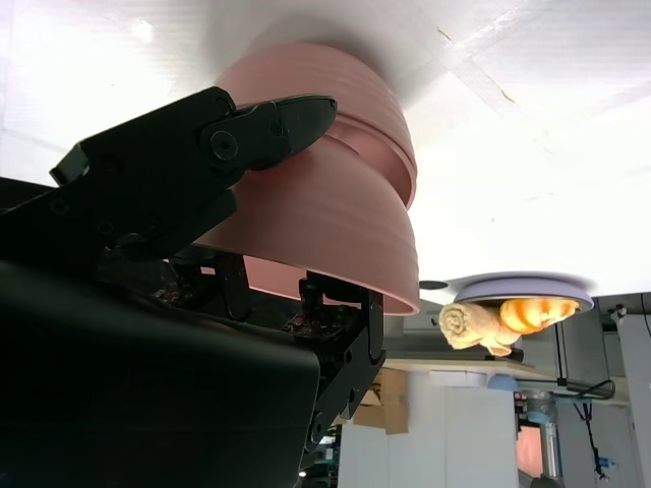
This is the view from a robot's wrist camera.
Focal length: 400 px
Query: please estimate depth for the top bowl at (326,219)
Use a full sentence.
Result: Relative to the camera, the top bowl at (326,219) sits at a depth of 12.5 centimeters.
Query: Give me the depth of pixel (197,21). Use a full sentence.
Result: The distance from the camera to pixel (197,21) is 19.5 centimeters.
Query: Need the closer of pixel (293,199) and pixel (461,282) to the camera. Use a full sentence.
Result: Of pixel (461,282) and pixel (293,199), the one nearer the lens is pixel (293,199).
Query: Distance of pixel (438,465) from the lens? Use a full sentence.
Result: From the lens, pixel (438,465) is about 189.5 centimeters away.
